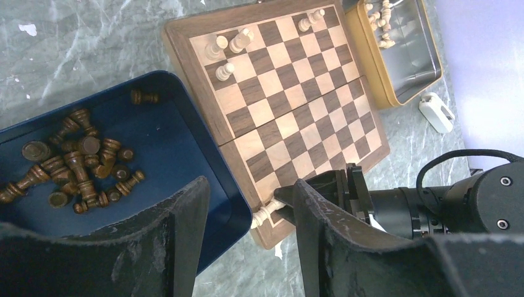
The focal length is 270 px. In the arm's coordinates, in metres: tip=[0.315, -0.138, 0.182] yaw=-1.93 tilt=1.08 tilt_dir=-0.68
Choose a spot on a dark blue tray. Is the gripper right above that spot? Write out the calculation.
Dark blue tray: at (160, 129)
Where the gripper would land: (176, 178)
Offset right in the picture ≈ -0.020 m
Offset up in the picture ≈ 0.053 m
Picture right, in the arm's axes = (cos(yaw), sin(yaw)) = (cos(-1.93), sin(-1.93)) = (-0.352, -0.936)
Picture up, in the arm's axes = (-sin(yaw), cos(yaw)) = (0.936, -0.352)
Move = offset right × picture right + offset up × picture up = -0.020 × (-0.352, -0.936) + 0.053 × (0.936, -0.352) = (0.057, 0.000) m
Goal = tip + move = (0.315, -0.138) + (0.057, 0.000) = (0.372, -0.138) m
Length of the move = √(0.057² + 0.000²) = 0.057 m
Lined up (within 0.02 m)? 0.057 ≥ 0.02, so no
